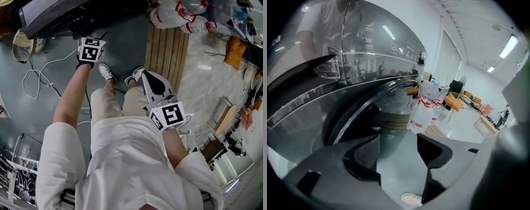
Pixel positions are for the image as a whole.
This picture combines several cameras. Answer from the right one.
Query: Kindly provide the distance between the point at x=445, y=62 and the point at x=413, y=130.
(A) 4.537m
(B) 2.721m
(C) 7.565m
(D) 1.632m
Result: B
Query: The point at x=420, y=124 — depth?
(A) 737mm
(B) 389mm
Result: A
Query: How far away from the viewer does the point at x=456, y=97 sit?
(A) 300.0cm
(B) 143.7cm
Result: B
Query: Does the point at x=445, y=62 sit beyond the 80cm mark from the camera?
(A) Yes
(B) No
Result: A
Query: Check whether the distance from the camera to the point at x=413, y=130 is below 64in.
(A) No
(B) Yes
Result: B
